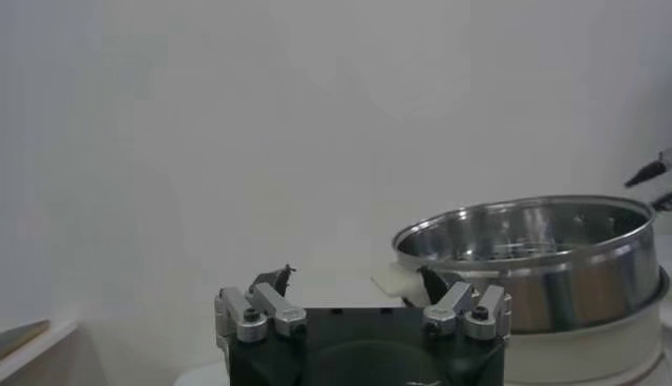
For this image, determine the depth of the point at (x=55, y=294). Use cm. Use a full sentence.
Along the camera's viewing axis, the point at (x=55, y=294) is 65.6 centimetres out.
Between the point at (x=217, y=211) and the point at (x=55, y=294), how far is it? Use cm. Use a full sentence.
Going straight from the point at (x=55, y=294) to the point at (x=217, y=211) covers 34.7 centimetres.
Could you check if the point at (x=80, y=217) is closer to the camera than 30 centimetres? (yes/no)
No
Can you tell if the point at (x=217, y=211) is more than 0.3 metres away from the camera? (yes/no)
Yes
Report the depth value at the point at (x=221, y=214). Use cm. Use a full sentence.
The z-distance from the camera to the point at (x=221, y=214) is 67.7 centimetres.
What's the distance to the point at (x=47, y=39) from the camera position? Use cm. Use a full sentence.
The point at (x=47, y=39) has a depth from the camera of 58.5 centimetres.
